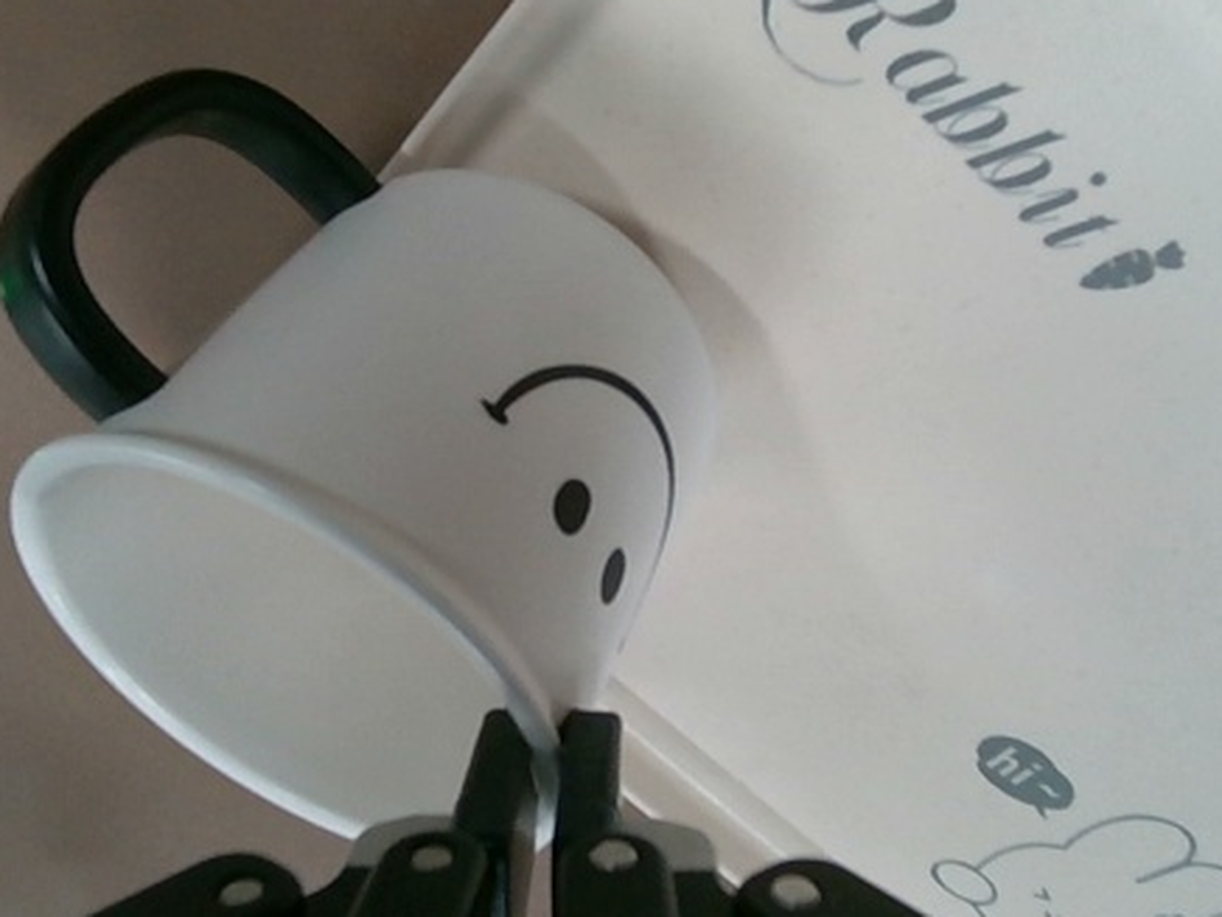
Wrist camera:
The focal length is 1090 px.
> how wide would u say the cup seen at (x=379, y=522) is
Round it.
10 cm
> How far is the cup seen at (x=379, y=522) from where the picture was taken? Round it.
13 cm
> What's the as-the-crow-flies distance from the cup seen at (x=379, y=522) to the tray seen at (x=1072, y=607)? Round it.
16 cm
